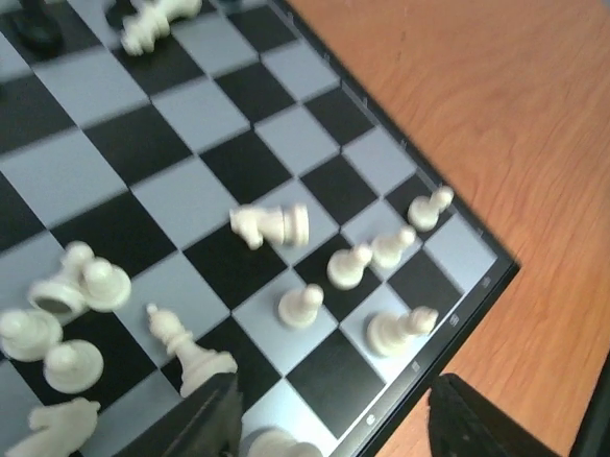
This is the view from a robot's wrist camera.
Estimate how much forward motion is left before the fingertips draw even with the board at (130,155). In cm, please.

9.4 centimetres

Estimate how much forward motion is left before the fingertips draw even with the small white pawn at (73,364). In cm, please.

2.6 centimetres

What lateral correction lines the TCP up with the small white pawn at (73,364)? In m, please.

Left by 0.081 metres

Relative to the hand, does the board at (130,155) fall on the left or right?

Left

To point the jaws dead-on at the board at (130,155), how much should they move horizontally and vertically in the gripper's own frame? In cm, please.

Left by 8.4 centimetres, up by 3.8 centimetres

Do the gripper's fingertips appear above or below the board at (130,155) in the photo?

Below

